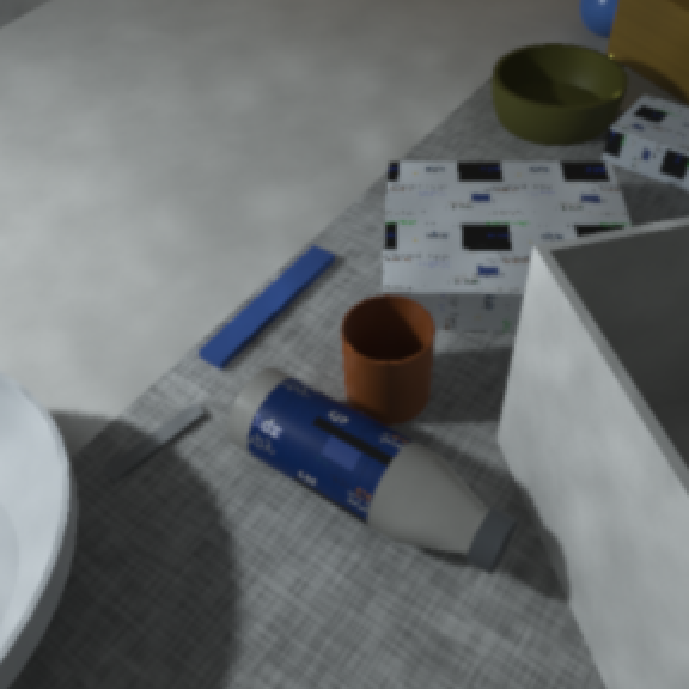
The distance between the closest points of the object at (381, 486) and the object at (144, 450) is 0.037m.
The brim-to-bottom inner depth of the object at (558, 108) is 0.034m.
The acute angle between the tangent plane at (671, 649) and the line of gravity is 0°.
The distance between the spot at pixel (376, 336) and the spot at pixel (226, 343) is 0.103m.
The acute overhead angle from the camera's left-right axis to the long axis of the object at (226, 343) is 54°.
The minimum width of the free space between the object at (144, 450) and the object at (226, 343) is 0.032m.
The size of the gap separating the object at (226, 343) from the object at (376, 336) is 0.073m.
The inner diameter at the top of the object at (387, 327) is 0.051m.
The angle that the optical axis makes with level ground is 49°.
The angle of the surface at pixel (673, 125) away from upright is 90°.
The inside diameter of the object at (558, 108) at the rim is 0.107m.
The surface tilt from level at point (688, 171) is 89°.
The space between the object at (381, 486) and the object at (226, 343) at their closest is 0.053m.
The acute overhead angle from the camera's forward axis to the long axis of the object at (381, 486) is 53°.
